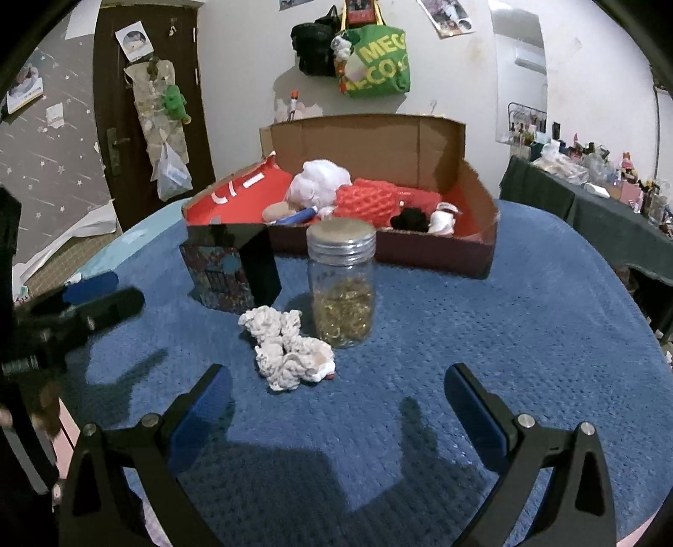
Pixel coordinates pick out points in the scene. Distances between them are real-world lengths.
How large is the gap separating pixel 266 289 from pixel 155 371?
0.12m

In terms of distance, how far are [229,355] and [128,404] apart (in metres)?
0.10

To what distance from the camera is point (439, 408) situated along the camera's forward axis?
0.13 meters

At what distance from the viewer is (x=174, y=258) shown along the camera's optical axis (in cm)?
29.5

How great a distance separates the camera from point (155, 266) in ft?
0.94

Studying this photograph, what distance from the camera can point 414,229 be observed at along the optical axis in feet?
0.87

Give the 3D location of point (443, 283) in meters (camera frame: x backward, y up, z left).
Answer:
(-0.219, 0.008, -0.096)

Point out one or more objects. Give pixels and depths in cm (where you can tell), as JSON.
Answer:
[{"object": "white fluffy ball", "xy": [320, 183], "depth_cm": 31.3}, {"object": "cardboard box", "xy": [459, 248], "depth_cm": 20.3}, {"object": "glass jar", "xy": [342, 286]}, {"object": "blue-covered worktop", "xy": [484, 337], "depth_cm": 16.6}, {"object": "small black-and-white plush", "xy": [425, 220], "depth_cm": 27.0}, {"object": "white curly plush toy", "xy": [288, 349], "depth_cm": 16.1}]

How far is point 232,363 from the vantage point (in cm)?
16.5

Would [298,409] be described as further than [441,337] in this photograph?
No

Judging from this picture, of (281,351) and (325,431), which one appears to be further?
(281,351)

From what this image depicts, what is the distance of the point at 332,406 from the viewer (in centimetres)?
13.8

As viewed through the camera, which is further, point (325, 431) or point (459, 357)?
point (459, 357)

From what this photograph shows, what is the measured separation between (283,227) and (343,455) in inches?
7.85

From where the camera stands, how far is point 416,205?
0.30 metres

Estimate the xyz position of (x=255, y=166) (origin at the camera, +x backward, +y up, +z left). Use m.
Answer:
(-0.401, 0.221, 0.143)

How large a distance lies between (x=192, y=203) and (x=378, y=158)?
312mm

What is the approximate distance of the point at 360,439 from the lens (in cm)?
12.1
